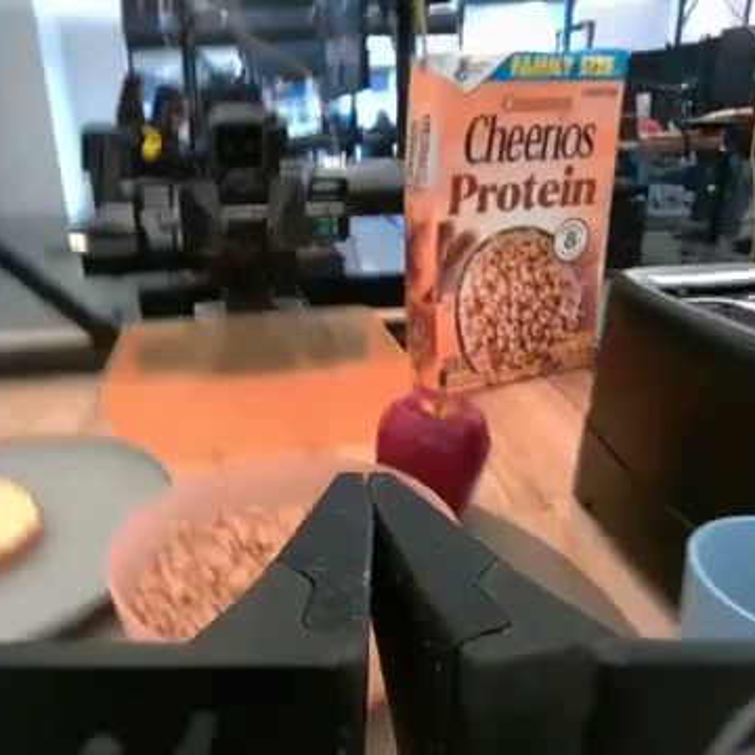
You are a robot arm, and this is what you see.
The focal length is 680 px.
Prompt: gap between jaw tips and the bowl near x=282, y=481, in mm?
Response: 305 mm in a straight line.

